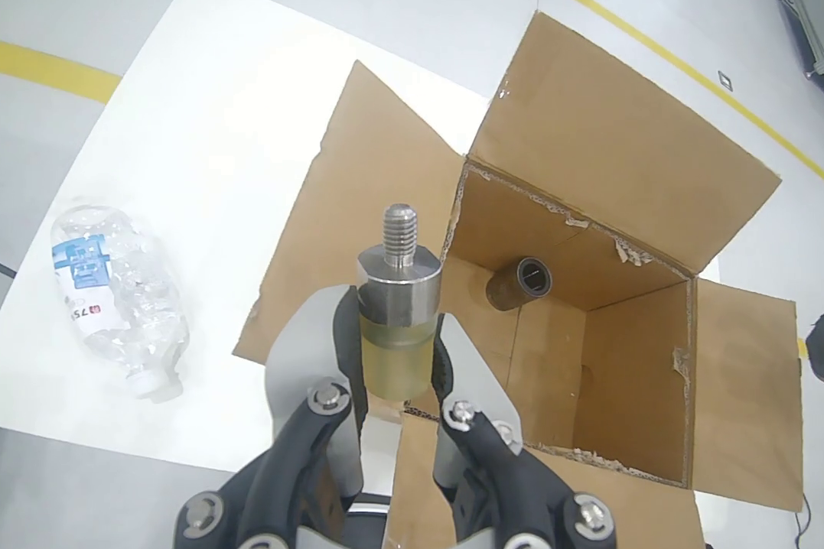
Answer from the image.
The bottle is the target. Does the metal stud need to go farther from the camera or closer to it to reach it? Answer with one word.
farther
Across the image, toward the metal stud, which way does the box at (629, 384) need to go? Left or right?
left
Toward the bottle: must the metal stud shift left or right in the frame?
left
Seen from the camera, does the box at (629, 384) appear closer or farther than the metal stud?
farther
